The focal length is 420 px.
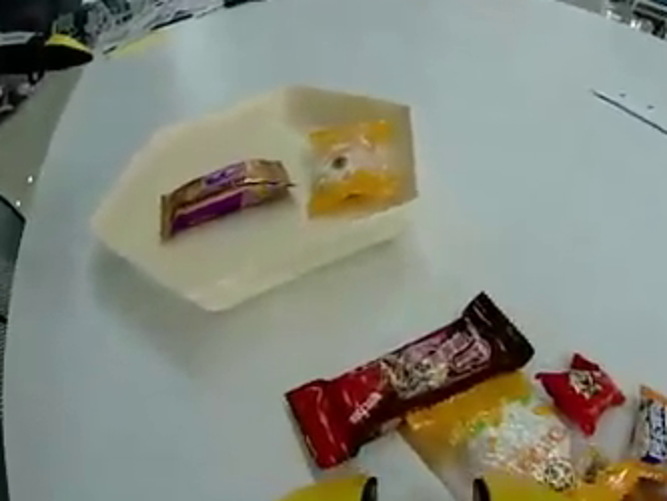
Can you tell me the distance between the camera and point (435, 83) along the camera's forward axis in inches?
15.69

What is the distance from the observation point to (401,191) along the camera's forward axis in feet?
0.76

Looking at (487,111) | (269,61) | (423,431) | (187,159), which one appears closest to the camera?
(423,431)

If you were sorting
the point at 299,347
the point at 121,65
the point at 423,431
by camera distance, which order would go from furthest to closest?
the point at 121,65 > the point at 299,347 > the point at 423,431

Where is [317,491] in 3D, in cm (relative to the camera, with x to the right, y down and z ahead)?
(-0.6, 5.7, 9.0)

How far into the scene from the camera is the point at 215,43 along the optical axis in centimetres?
67.0

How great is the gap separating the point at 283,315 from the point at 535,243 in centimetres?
14.0

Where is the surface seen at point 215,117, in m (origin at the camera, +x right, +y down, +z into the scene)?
(-0.098, -0.106, 0.319)

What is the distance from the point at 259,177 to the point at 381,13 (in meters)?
0.62

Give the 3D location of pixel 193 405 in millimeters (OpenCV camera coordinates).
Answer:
(-64, 65, 170)

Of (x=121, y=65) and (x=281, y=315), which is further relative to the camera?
(x=121, y=65)

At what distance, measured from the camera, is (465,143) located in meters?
0.30

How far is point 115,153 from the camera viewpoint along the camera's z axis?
38.0cm

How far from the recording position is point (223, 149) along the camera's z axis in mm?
319

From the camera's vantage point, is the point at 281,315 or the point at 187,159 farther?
the point at 187,159

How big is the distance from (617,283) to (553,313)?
0.05 meters

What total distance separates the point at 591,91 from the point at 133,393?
492 mm

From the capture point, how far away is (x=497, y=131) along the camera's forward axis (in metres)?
0.31

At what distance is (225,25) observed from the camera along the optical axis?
805mm

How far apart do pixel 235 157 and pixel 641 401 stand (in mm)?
300

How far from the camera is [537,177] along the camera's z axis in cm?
26.0

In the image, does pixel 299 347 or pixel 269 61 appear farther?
pixel 269 61

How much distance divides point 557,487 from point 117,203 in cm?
27.9
